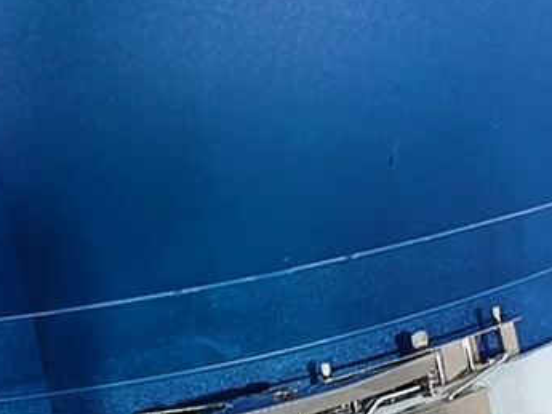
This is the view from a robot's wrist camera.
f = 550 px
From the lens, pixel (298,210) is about 11.2 cm away.
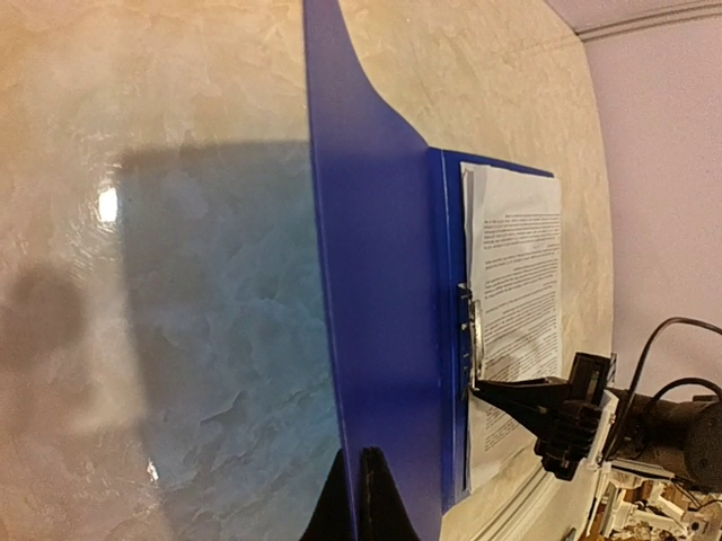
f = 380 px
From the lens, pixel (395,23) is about 25.1 cm away.
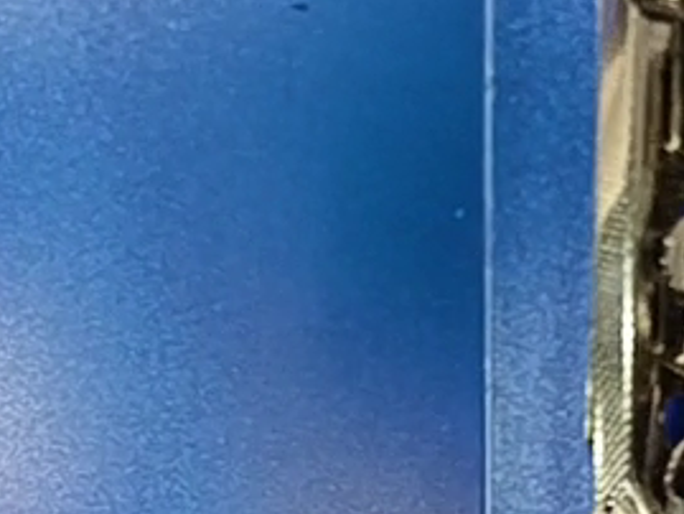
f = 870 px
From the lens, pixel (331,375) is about 12.2 cm away.
